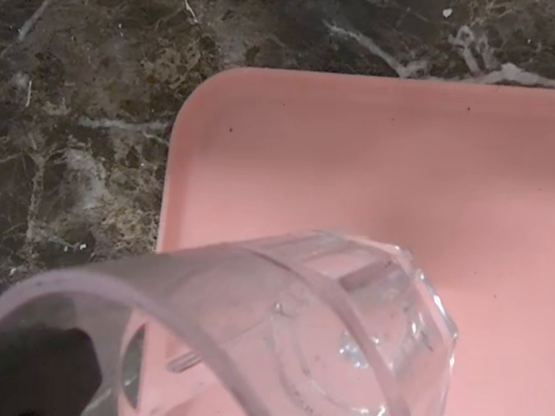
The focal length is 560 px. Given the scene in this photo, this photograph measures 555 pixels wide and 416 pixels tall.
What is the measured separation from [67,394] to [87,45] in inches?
8.61

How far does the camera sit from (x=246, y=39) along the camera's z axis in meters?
0.275

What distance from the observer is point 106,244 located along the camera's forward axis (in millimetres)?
292

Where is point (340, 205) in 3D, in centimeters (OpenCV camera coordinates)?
(3.0, -0.1, 24.7)

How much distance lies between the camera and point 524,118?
0.220 m

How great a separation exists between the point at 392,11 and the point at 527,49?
6.3 centimetres

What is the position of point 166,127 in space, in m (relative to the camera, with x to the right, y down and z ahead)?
(-0.050, -0.036, 0.286)

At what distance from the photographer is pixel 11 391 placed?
0.111 meters

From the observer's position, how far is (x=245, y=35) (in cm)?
27.5

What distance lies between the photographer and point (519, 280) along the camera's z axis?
0.217m

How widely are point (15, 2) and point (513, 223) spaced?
27.4cm

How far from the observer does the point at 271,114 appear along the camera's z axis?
0.263 metres

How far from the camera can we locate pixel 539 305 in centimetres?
21.4

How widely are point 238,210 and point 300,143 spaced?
41 millimetres

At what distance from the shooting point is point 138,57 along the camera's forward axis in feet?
0.966

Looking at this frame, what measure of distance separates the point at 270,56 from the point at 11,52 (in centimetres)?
14.1

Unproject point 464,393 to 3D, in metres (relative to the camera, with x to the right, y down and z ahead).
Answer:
(0.079, 0.073, 0.222)

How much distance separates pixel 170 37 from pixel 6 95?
0.093 meters
